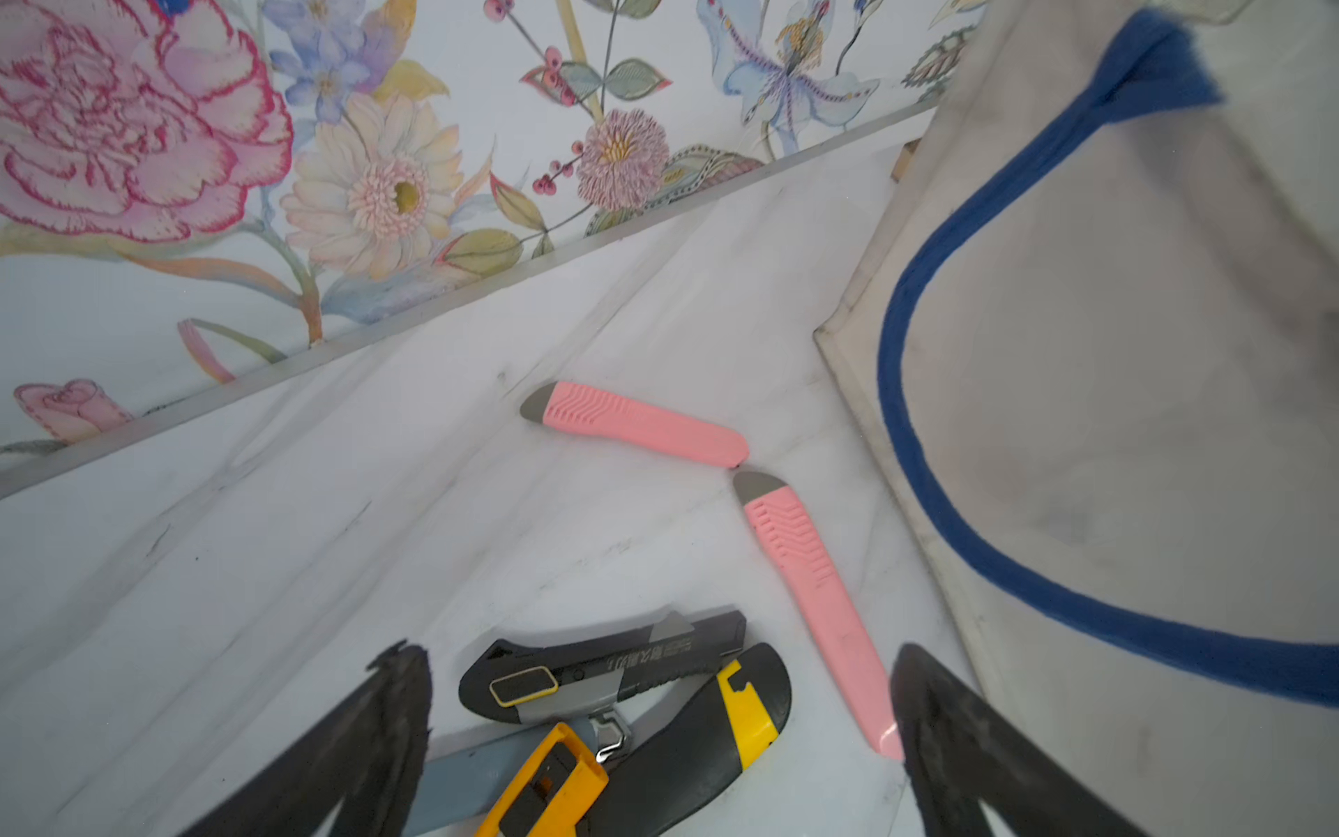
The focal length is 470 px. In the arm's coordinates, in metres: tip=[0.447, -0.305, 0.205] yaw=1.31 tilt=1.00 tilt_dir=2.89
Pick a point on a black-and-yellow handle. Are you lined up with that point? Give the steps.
Black-and-yellow handle: at (694, 757)
Going straight down, the gripper lands at: (668, 690)
Gap right in the picture ≈ 0.014 m
Gap up in the picture ≈ -0.027 m
Picture right, in the arm's axes = (cos(yaw), sin(yaw)) = (cos(1.31), sin(1.31)) = (0.258, 0.966)
Picture up, in the arm's axes = (-sin(yaw), cos(yaw)) = (-0.966, 0.258)
Move = gap right · picture right + gap up · picture up = 0.014 · (0.258, 0.966) + (-0.027) · (-0.966, 0.258) = (0.030, 0.007) m
Goal = tip + move = (0.447, -0.305) + (0.030, 0.007) = (0.477, -0.298) m
Length of the move = √(0.030² + 0.007²) = 0.031 m
Lined up (within 0.02 m)? 0.031 ≥ 0.02, so no
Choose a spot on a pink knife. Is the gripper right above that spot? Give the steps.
Pink knife: at (574, 408)
Going straight down, the gripper lands at: (668, 690)
Gap right in the picture ≈ -0.064 m
Gap up in the picture ≈ 0.158 m
Picture right, in the arm's axes = (cos(yaw), sin(yaw)) = (cos(1.31), sin(1.31)) = (0.258, 0.966)
Picture up, in the arm's axes = (-sin(yaw), cos(yaw)) = (-0.966, 0.258)
Move = gap right · picture right + gap up · picture up = -0.064 · (0.258, 0.966) + 0.158 · (-0.966, 0.258) = (-0.169, -0.021) m
Goal = tip + move = (0.447, -0.305) + (-0.169, -0.021) = (0.278, -0.326) m
Length of the move = √((-0.169)² + (-0.021)²) = 0.170 m
Lined up (within 0.02 m)? 0.170 ≥ 0.02, so no
